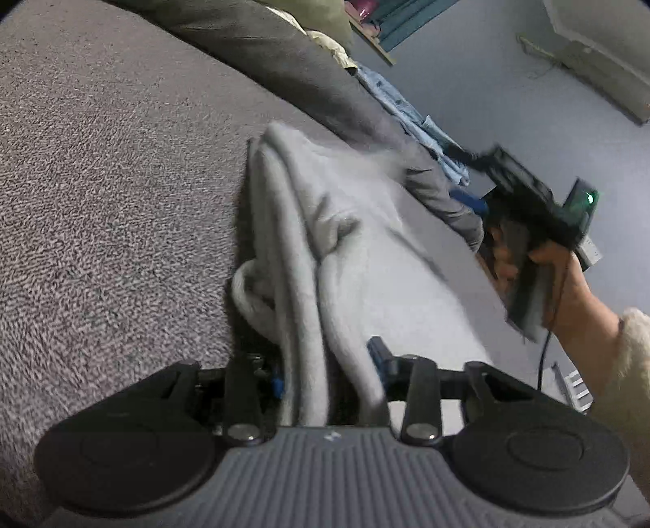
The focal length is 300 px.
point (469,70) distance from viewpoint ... 204.8cm
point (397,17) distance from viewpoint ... 185.3cm
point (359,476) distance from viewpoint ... 4.9cm
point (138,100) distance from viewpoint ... 18.6cm
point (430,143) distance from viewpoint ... 99.4cm
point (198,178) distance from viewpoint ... 19.3cm
